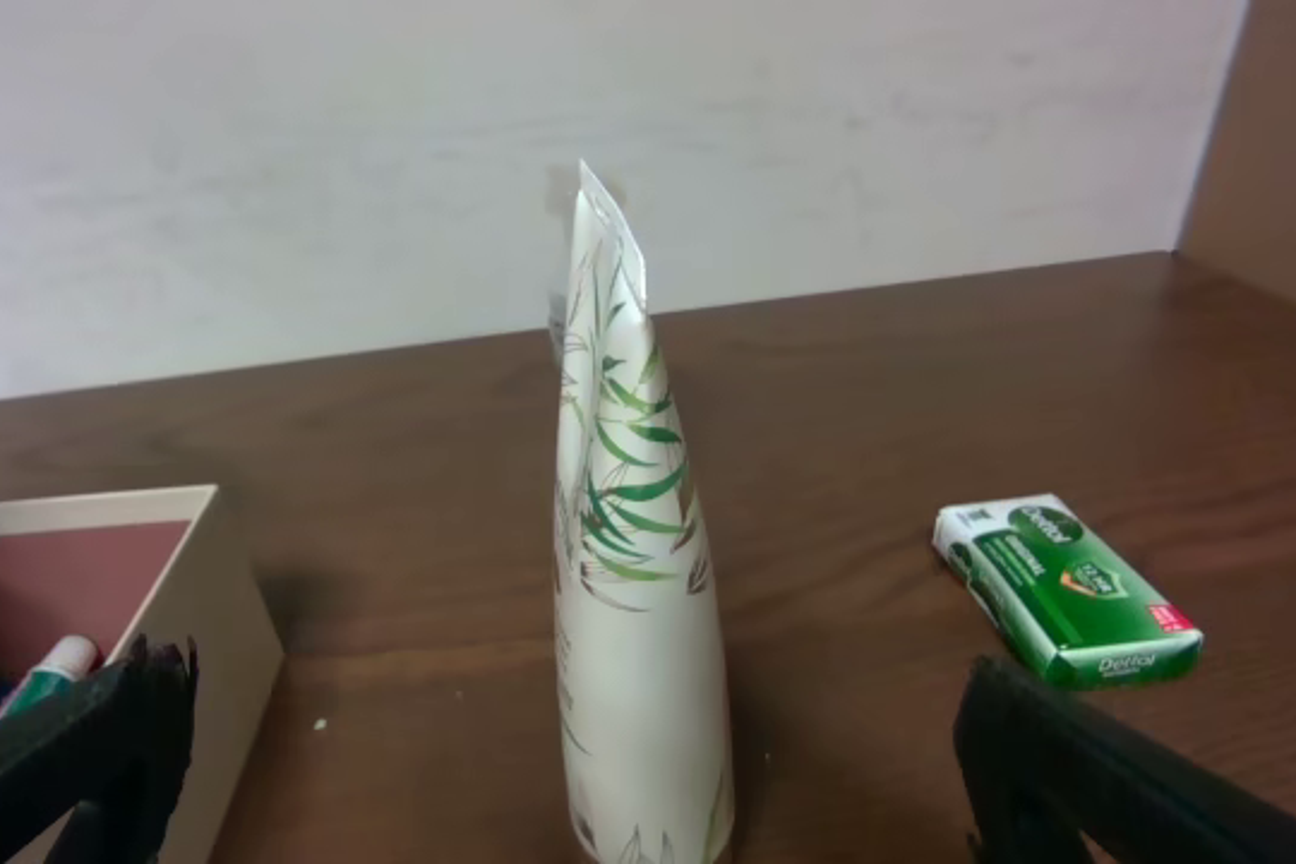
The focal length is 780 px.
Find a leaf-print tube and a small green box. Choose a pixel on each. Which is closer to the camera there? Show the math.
Leaf-print tube: pixel (639, 634), depth ≈ 17.6 cm
Small green box: pixel (1093, 627), depth ≈ 27.4 cm
Depths: 17.6 < 27.4
Answer: leaf-print tube
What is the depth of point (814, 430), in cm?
45.1
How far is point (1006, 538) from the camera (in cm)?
31.6
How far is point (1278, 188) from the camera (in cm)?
52.7
